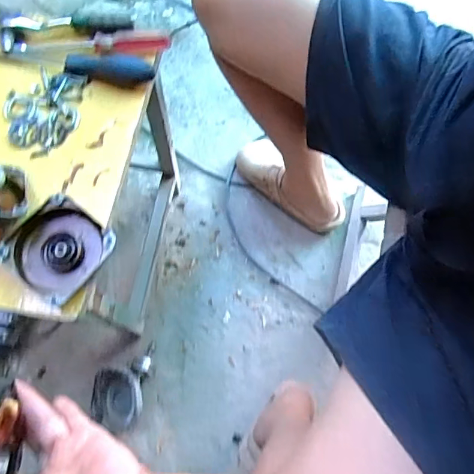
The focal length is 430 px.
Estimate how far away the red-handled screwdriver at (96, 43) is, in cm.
48.4
